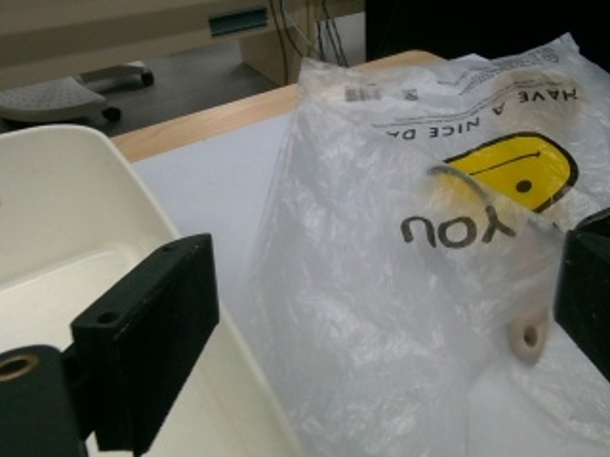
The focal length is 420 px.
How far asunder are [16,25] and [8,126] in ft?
2.21

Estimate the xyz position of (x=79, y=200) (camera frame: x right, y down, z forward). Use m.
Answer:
(-0.137, -0.017, 0.264)

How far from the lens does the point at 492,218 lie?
29.4 cm

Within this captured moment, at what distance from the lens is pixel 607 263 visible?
7.6 centimetres

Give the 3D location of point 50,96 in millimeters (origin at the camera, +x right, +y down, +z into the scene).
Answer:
(-937, -491, 1611)

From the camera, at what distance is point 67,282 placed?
0.28 meters

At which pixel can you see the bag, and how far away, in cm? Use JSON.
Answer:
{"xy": [386, 315], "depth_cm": 25.1}

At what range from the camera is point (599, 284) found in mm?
79

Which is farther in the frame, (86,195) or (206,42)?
(206,42)

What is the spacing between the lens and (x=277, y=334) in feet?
0.81

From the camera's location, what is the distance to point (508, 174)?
31.7 cm

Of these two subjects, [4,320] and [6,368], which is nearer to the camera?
[6,368]

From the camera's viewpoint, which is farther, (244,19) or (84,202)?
(244,19)

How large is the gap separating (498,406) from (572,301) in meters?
0.15

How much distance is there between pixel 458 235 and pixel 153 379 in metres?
0.26

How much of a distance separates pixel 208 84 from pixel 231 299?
5.994ft

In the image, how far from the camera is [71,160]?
0.25 m

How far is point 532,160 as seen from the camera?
316 millimetres
